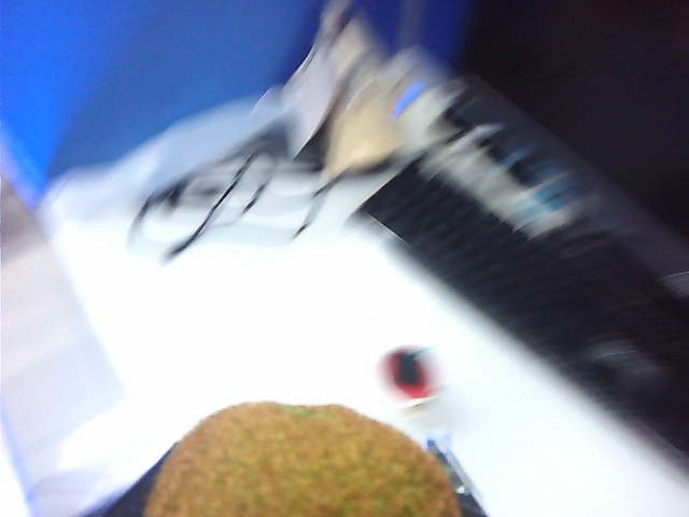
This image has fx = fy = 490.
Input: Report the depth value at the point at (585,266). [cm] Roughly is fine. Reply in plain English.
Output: The image puts the point at (585,266) at a depth of 52 centimeters.
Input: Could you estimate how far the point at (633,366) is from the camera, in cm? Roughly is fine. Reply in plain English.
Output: The point at (633,366) lies at roughly 46 centimeters from the camera.
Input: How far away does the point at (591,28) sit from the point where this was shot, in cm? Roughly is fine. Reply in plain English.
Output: From where the picture was taken, the point at (591,28) is about 39 centimeters away.
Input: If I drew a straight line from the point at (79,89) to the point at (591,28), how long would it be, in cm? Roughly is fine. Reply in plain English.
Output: The point at (79,89) and the point at (591,28) are 52 centimeters apart.
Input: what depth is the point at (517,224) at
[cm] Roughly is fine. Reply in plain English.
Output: The depth of the point at (517,224) is 55 centimeters.
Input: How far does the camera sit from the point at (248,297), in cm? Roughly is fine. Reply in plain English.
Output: The range from the camera to the point at (248,297) is 53 centimeters.
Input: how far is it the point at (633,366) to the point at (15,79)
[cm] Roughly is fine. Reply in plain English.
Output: The vector from the point at (633,366) to the point at (15,79) has a length of 68 centimeters.
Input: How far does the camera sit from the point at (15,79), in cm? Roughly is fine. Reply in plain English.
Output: In this image, the depth of the point at (15,79) is roughly 51 centimeters.
